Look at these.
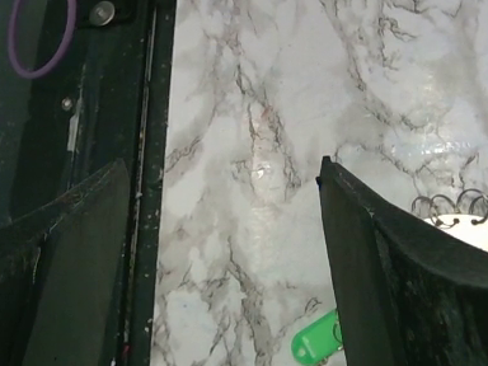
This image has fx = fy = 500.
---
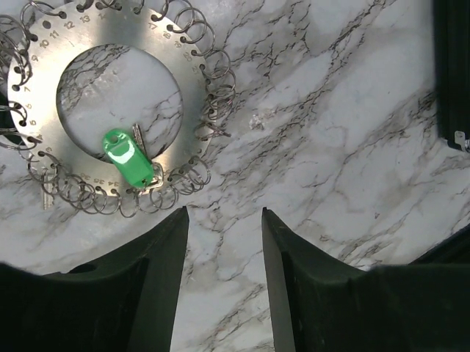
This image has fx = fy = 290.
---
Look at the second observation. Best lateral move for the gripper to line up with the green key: left.
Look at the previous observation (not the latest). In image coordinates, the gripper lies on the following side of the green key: left.
